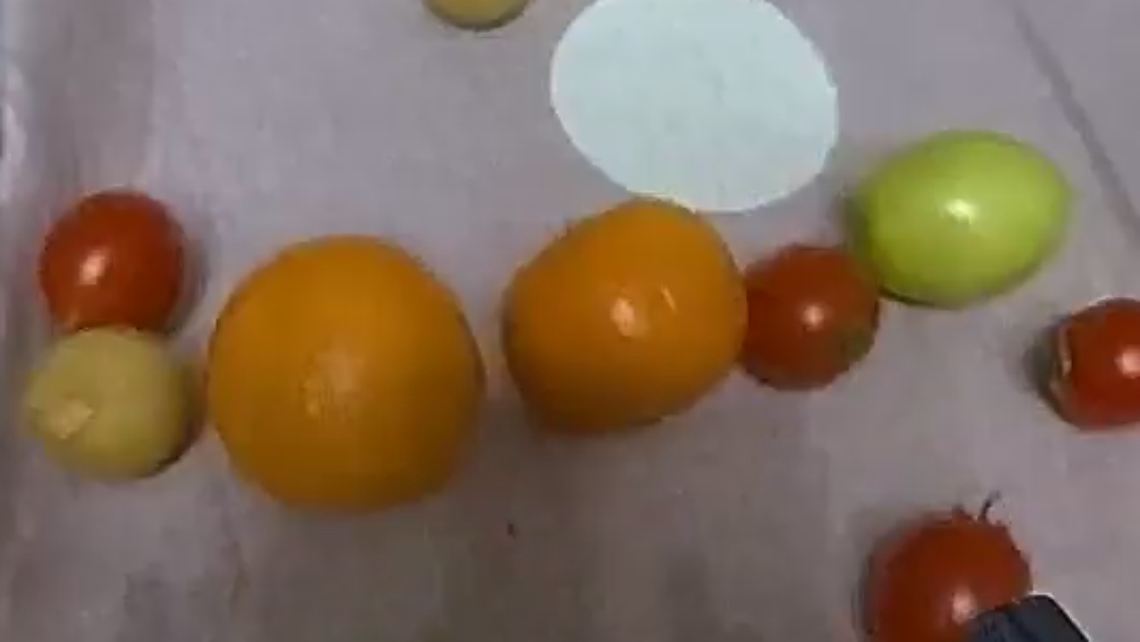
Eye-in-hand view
**Question:** After a quarter turn to the right, which edge would the darker red tomato located at 118,253 be closer to, the bottom or top?
A: bottom
B: top
**Answer:** B

**Question:** Does nudging the large orange located at 343,360 toward the right edge of the picture mean closing in on the dark red round tomato located at 1117,360 sideways?
A: no
B: yes
**Answer:** B

**Question:** Suppose a fan blew on the dark red round tomato located at 1117,360 from the side that faces away from the centre of the picture. Which way would it get pushed, left or right?
A: right
B: left
**Answer:** B

**Question:** If this photo were flipped left-to-right, would the darker red tomato located at 118,253 be to the left or right of the green fruit located at 961,215?
A: left
B: right
**Answer:** B

**Question:** Would taping a card over the right half of the image leave the green fruit located at 961,215 mostly uncovered?
A: yes
B: no
**Answer:** B

